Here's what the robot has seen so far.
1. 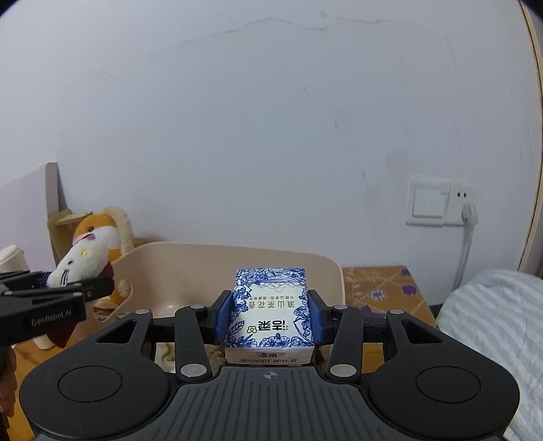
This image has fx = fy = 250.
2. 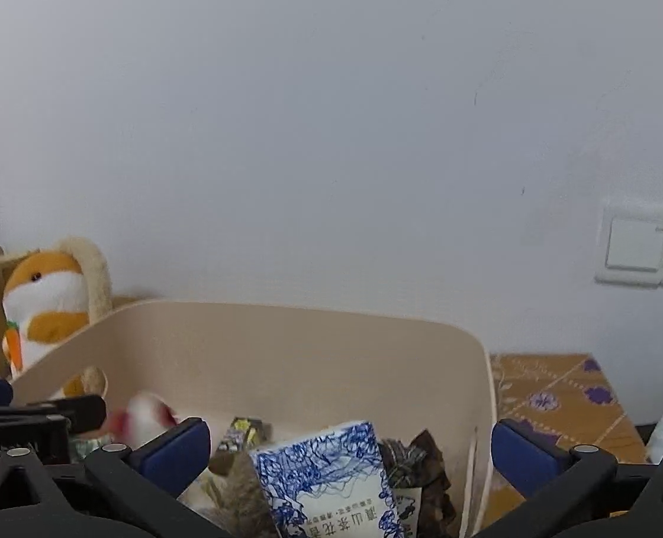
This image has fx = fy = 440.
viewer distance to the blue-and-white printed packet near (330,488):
148 mm
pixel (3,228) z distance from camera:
516 mm
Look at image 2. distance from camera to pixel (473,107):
383 mm
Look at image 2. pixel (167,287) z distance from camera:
499 mm
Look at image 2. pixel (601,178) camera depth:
379 mm
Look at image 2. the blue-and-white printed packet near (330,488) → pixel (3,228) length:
624 mm
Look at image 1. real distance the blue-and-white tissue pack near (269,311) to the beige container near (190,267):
258 mm
